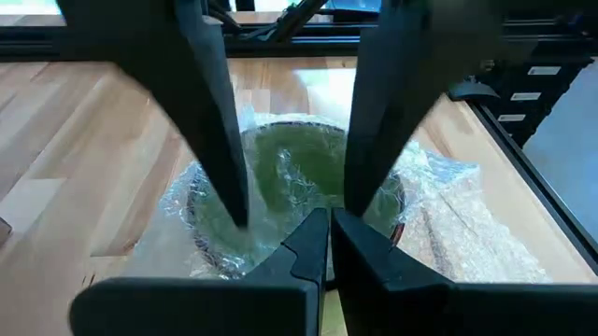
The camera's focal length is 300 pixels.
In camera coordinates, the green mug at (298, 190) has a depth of 15.7 centimetres.
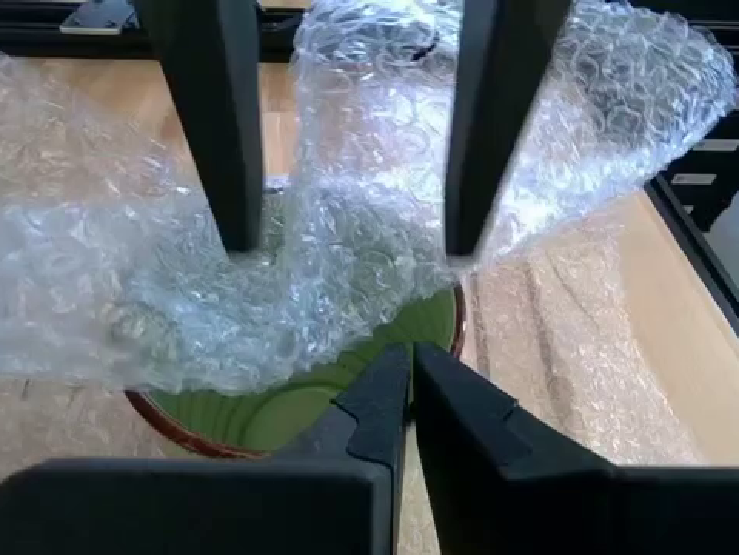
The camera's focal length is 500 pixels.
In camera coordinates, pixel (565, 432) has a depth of 22.1 centimetres.
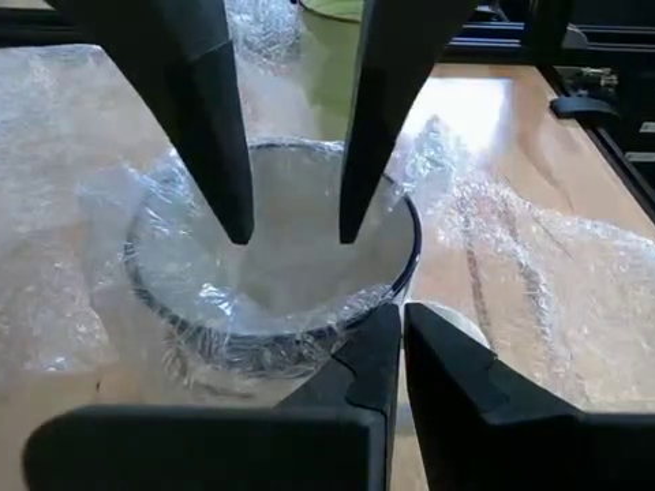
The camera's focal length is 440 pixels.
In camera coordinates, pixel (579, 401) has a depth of 20.1 centimetres.
